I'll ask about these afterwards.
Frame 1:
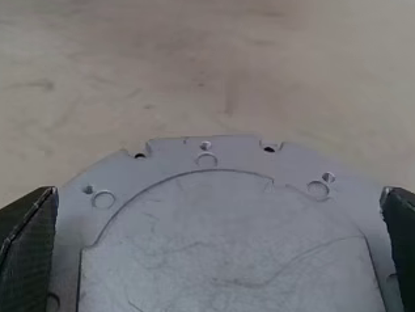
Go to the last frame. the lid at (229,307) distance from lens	90 mm
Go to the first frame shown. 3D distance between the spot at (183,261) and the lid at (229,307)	12 mm
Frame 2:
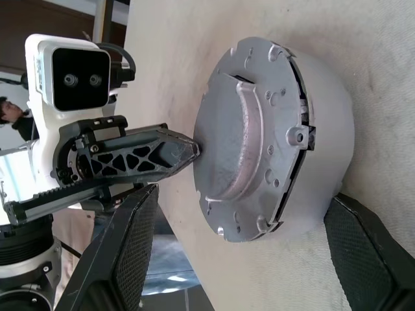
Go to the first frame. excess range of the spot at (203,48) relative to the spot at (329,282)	120 mm
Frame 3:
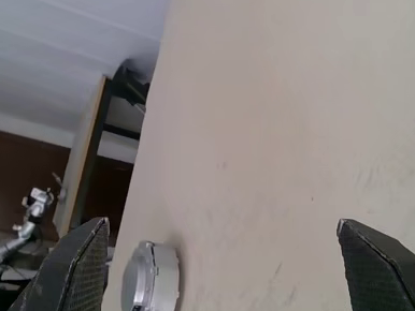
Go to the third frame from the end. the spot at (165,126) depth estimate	186 mm
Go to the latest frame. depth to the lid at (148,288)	383 mm
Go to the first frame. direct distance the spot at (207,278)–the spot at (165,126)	99 mm
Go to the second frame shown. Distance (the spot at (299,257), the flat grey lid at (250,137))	65 mm
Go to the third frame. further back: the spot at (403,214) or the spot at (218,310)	The spot at (218,310)
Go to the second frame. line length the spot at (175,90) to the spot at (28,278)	221 mm
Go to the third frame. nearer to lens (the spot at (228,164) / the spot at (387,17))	The spot at (387,17)
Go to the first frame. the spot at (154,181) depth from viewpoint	109 mm
